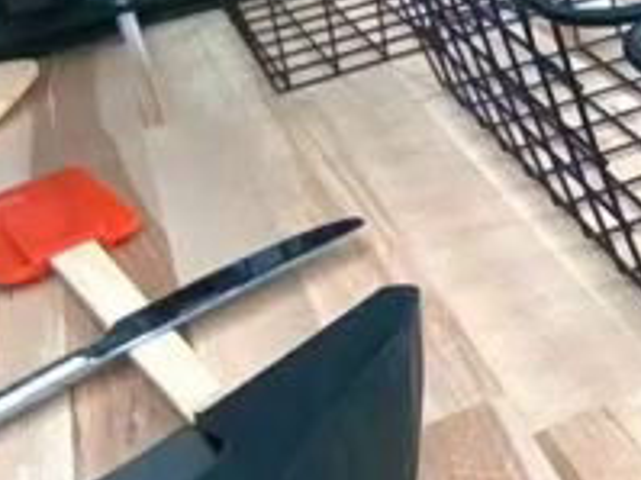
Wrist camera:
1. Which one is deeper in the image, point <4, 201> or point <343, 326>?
point <4, 201>
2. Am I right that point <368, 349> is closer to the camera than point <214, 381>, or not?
yep
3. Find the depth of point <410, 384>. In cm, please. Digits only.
9.7
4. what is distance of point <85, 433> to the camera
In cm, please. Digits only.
37.8
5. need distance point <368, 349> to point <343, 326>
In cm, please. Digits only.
0.7
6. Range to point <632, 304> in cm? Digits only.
35.7
